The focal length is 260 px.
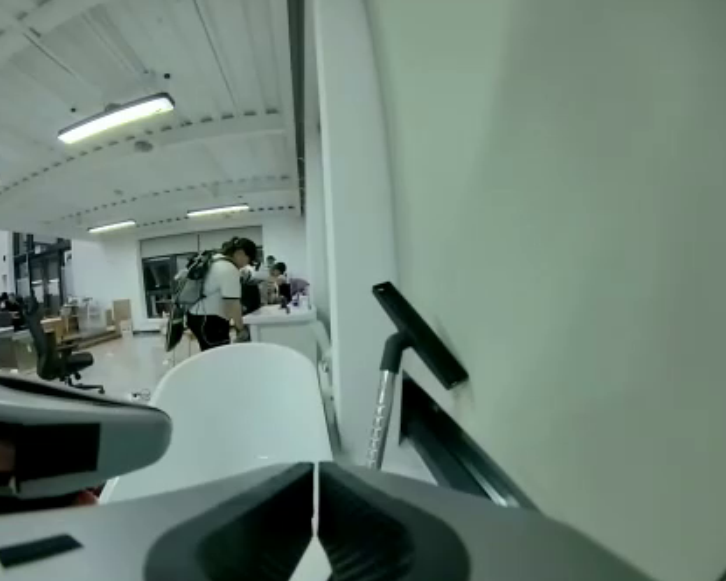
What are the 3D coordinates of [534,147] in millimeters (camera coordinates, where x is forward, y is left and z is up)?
(288, -210, 175)

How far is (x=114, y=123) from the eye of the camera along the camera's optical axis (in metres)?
1.519

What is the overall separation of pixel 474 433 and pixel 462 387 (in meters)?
0.083

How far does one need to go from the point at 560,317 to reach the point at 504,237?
0.137m

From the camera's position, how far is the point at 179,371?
3.136ft

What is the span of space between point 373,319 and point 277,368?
2.340 feet

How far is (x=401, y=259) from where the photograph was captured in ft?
2.471

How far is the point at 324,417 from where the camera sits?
804mm

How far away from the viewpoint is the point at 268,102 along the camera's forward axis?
94.42 inches

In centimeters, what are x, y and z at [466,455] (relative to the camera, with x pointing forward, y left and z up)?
(70.2, -33.1, -48.8)

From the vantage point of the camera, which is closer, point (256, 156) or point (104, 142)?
point (104, 142)

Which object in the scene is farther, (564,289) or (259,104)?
(259,104)

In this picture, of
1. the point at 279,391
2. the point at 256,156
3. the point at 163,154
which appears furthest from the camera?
the point at 256,156

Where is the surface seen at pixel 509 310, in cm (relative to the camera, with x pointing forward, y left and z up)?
(35.2, -20.3, -2.4)

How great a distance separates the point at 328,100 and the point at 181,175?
418.4 centimetres

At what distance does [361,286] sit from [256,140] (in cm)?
335.4

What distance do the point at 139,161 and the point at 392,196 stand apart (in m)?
4.031

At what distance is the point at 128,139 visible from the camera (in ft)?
7.304

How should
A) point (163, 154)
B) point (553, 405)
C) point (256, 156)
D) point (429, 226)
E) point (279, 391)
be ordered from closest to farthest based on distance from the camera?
point (553, 405) < point (429, 226) < point (279, 391) < point (163, 154) < point (256, 156)

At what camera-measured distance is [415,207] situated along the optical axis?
0.641 meters

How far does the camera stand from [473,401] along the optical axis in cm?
42.1

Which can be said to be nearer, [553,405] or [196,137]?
[553,405]

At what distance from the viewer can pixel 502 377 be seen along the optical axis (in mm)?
357
